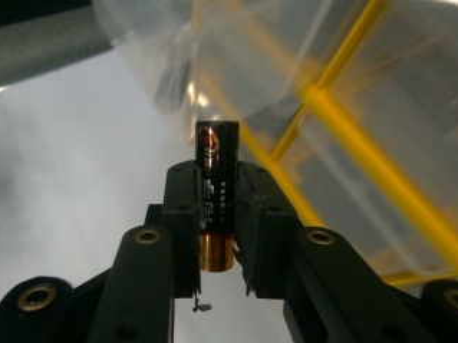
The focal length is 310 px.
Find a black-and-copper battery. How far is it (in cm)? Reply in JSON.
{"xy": [216, 132], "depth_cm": 8.6}
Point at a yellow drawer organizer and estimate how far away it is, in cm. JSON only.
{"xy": [349, 79], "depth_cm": 17.2}
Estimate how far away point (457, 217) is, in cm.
15.1
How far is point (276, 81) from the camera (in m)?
0.164
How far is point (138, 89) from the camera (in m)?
0.455
